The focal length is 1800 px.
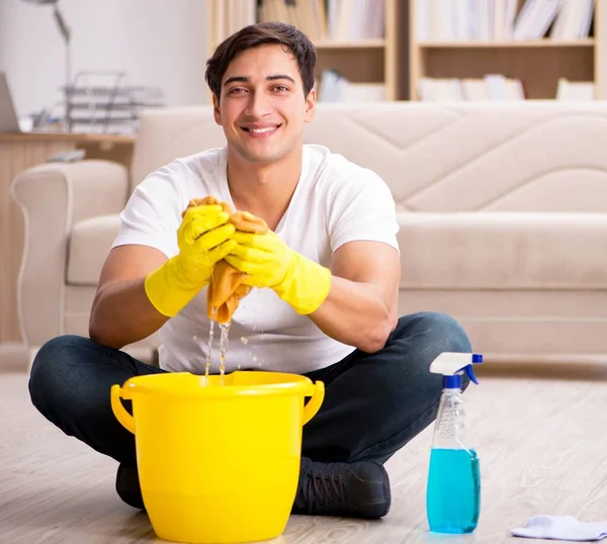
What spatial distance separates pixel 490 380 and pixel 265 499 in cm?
267

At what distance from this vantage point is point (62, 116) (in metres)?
7.49

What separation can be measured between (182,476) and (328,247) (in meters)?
0.64

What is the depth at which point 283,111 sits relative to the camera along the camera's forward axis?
269 cm

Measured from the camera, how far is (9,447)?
3323 mm

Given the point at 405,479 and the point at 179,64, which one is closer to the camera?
the point at 405,479

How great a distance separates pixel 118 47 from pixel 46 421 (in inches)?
161

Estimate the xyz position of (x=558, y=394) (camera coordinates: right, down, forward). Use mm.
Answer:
(619, 298, 4370)

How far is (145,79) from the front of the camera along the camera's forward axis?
7661 mm

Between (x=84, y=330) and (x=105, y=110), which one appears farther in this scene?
(x=105, y=110)

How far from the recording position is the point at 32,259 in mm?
5010

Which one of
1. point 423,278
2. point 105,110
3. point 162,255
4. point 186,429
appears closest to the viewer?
point 186,429

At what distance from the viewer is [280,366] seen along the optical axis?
105 inches

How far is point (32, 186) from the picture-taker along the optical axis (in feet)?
16.7

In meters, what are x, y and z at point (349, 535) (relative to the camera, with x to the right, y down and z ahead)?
(0.06, 0.34, 2.31)

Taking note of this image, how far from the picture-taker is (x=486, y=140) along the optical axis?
5.49 m

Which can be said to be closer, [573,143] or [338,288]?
[338,288]

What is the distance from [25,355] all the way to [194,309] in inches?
120

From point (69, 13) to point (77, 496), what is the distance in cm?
525

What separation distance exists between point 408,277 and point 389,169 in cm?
83

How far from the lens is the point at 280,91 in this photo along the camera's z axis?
272 centimetres

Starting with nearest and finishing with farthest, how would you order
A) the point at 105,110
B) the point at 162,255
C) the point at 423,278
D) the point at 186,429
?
the point at 186,429, the point at 162,255, the point at 423,278, the point at 105,110

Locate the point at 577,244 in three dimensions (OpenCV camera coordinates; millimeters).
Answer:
(712, -72, 4690)
